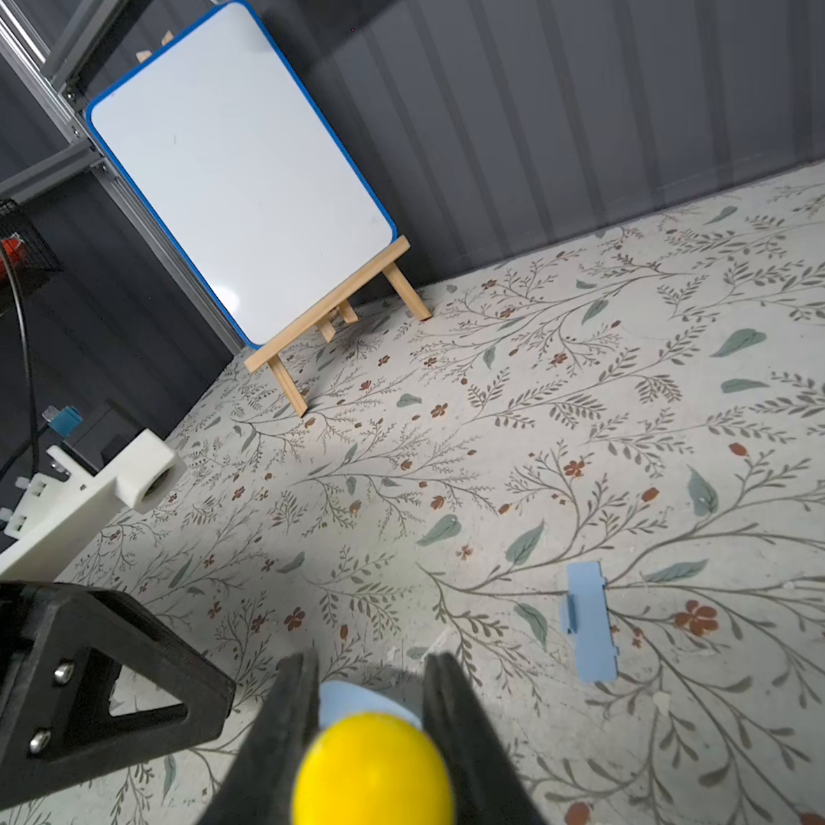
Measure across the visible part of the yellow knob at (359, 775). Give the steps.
Real size ≈ 1.9 cm
Opposite edges: (297, 775), (447, 775)
Apparent size = 447 − 297 = 150 px
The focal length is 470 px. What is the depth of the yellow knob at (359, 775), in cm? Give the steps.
Depth = focal length × real size ÷ apparent size = 470 × 1.9 ÷ 150 = 6.0 cm
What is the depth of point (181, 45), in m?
0.505
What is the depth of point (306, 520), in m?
0.427
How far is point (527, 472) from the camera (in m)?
0.335
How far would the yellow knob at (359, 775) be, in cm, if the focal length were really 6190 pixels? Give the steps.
Depth = focal length × real size ÷ apparent size = 6190 × 1.9 ÷ 150 = 78.4 cm
